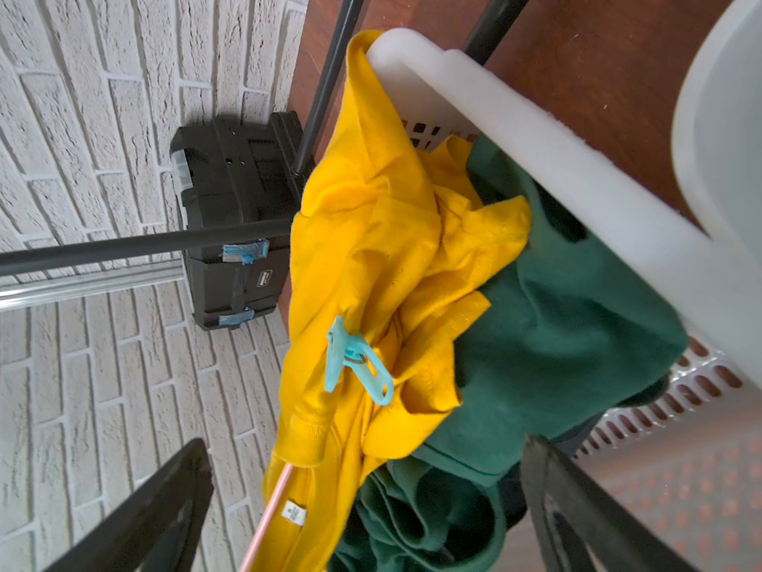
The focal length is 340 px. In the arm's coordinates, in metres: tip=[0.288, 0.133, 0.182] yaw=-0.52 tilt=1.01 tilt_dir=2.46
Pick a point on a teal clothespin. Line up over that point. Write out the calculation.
Teal clothespin: pixel (351, 352)
Spot straight below the gripper: (581, 342)
Error right in the picture ≈ -0.060 m
Error up in the picture ≈ -0.009 m
Picture right, in the arm's axes = (cos(yaw), sin(yaw)) = (cos(-0.52), sin(-0.52)) = (0.868, -0.497)
Picture up, in the arm's axes = (-sin(yaw), cos(yaw)) = (0.497, 0.868)
Move = error right × picture right + error up × picture up = -0.060 × (0.868, -0.497) + (-0.009) × (0.497, 0.868) = (-0.057, 0.022) m
Goal = tip + move = (0.288, 0.133) + (-0.057, 0.022) = (0.231, 0.155) m
Distance to move = √((-0.057)² + 0.022²) = 0.061 m
Lined up before moving (within 0.02 m)? 0.061 ≥ 0.02, so no
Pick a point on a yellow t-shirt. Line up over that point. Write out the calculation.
Yellow t-shirt: pixel (401, 241)
Spot straight below the gripper: (581, 342)
Error right in the picture ≈ -0.060 m
Error up in the picture ≈ 0.037 m
Picture right, in the arm's axes = (cos(yaw), sin(yaw)) = (cos(-0.52), sin(-0.52)) = (0.868, -0.497)
Picture up, in the arm's axes = (-sin(yaw), cos(yaw)) = (0.497, 0.868)
Move = error right × picture right + error up × picture up = -0.060 × (0.868, -0.497) + 0.037 × (0.497, 0.868) = (-0.034, 0.062) m
Goal = tip + move = (0.288, 0.133) + (-0.034, 0.062) = (0.254, 0.195) m
Distance to move = √((-0.034)² + 0.062²) = 0.071 m
Lined up before moving (within 0.02 m)? 0.071 ≥ 0.02, so no
